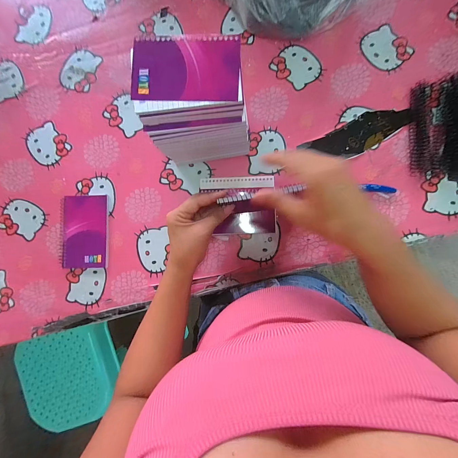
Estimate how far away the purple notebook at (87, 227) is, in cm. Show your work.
Endpoints: (85, 195), (84, 269)
Real size ≈ 13.2 cm
Size in the image = √((85 - 84)² + (269 - 195)²) = 74 px
Focal length ≈ 220 px
Distance from the camera = focal length · real size / size in the image = 220 · 13.2 / 74 = 39.2 cm
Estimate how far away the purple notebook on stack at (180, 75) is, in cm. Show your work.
Endpoints: (131, 75), (240, 75)
Real size ≈ 13.2 cm
Size in the image = 240 - 131 = 109 px
Distance from the camera = focal length · real size / size in the image = 220 · 13.2 / 109 = 26.6 cm
